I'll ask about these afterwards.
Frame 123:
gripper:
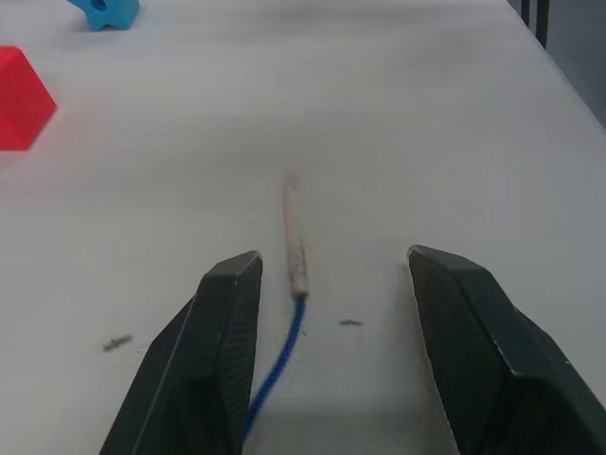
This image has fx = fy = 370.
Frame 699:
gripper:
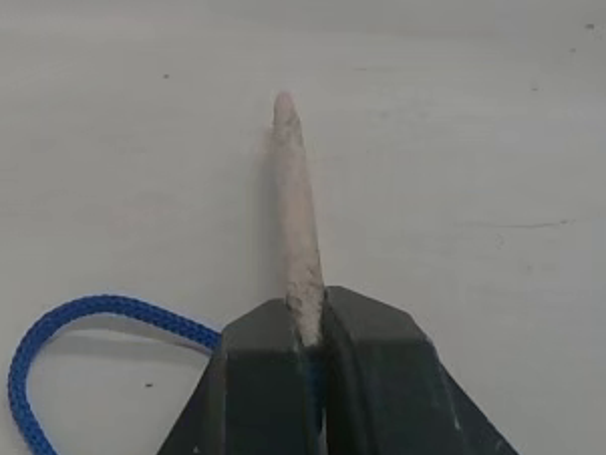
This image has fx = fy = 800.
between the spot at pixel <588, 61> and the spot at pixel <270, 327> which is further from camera The spot at pixel <588, 61> is deeper.
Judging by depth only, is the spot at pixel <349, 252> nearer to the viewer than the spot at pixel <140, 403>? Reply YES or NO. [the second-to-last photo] NO
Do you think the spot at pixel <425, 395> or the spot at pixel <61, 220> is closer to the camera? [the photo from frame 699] That would be the spot at pixel <425, 395>.
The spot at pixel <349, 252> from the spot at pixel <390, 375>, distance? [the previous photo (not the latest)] Somewhere around 4 centimetres.
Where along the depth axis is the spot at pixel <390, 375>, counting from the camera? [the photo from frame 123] I'd estimate 9 centimetres.
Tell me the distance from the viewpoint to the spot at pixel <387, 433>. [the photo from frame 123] I'd estimate 8 centimetres.
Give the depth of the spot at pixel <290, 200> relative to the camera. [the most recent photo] 11 centimetres from the camera.
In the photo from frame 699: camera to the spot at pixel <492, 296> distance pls About 11 centimetres.
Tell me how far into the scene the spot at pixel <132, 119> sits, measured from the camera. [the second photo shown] Around 13 centimetres.
